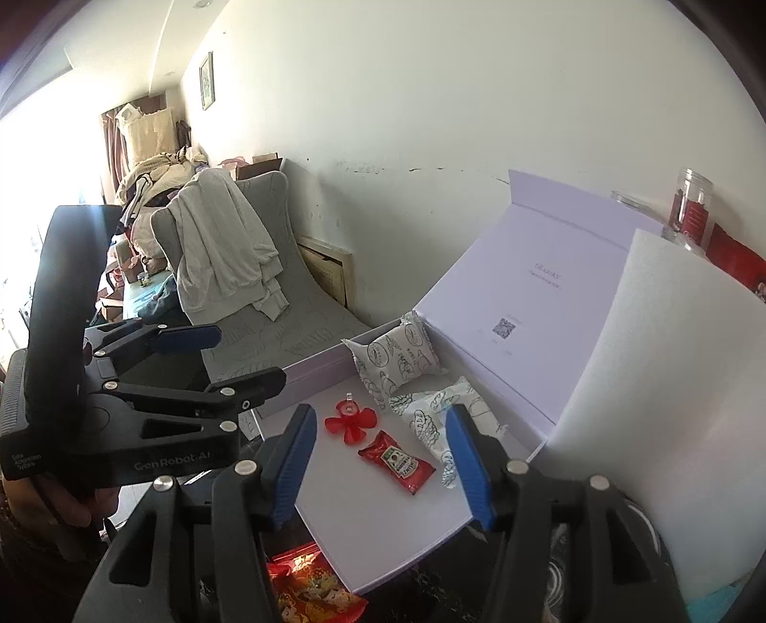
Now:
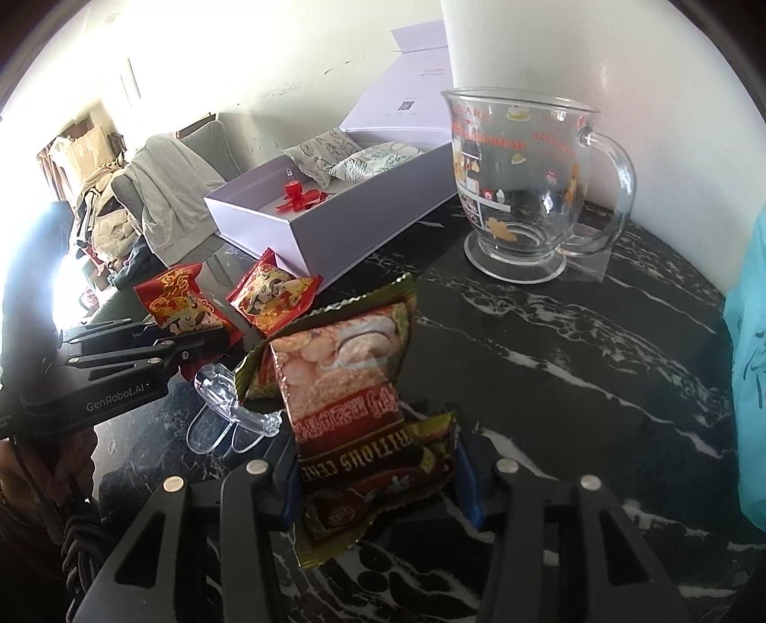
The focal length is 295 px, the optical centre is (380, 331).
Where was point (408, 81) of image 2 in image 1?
[514, 275]
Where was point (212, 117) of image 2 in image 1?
[278, 163]
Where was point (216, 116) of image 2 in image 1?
[281, 163]
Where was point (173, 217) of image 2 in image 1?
[212, 277]
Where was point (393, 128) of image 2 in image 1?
[480, 358]
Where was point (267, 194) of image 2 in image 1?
[317, 385]
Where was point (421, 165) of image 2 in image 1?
hidden
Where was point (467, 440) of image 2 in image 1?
on the gripper
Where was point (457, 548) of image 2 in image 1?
out of view
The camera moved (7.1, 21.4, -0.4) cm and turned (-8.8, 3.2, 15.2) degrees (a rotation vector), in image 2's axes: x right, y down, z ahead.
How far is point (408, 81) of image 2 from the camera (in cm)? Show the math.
Same point in image 1: (514, 275)
Lens distortion: too large to triangulate
Depth by eye ≈ 31.1 cm
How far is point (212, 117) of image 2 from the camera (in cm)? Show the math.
Same point in image 1: (278, 163)
Lens distortion: too large to triangulate
Depth by eye ≈ 77.8 cm
